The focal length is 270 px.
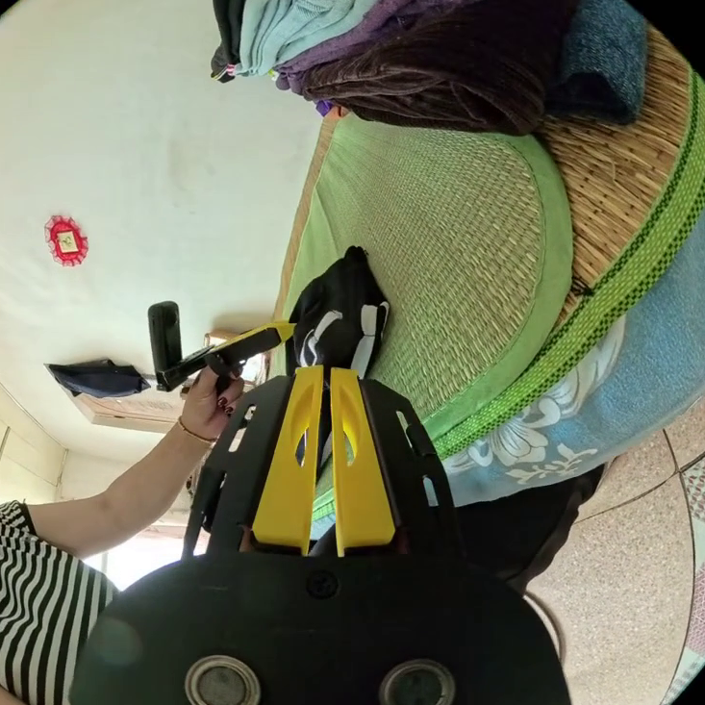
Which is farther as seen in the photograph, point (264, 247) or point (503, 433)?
point (264, 247)

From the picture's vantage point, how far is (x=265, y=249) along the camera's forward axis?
1.249m

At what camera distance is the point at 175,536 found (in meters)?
2.559

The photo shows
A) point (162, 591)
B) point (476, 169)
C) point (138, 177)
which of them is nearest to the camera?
point (162, 591)

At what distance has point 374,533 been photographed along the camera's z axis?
0.190 ft

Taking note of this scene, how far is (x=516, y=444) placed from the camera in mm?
162

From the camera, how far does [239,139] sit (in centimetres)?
85.8

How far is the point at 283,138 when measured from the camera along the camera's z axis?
89.9 cm

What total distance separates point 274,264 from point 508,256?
1.324 metres

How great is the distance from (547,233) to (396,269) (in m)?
0.179

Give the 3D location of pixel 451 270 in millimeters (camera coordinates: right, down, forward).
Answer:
(80, -66, 208)

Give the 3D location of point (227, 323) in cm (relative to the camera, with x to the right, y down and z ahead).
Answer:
(-76.2, -18.8, 154.4)

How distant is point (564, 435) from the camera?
5.44 inches

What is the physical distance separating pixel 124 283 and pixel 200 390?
1.450 m

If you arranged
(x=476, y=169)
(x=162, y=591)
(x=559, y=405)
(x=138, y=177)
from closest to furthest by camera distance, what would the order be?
(x=162, y=591) < (x=559, y=405) < (x=476, y=169) < (x=138, y=177)

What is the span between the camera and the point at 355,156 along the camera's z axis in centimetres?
48.3

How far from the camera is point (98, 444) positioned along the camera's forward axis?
8.299 ft

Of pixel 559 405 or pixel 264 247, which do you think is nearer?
pixel 559 405

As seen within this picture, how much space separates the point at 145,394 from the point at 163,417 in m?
0.488

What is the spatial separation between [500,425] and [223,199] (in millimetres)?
1322

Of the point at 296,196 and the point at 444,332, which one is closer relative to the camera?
the point at 444,332

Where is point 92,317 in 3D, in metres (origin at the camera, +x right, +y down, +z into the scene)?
(-1.720, -0.282, 1.280)

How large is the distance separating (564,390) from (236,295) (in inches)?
60.34
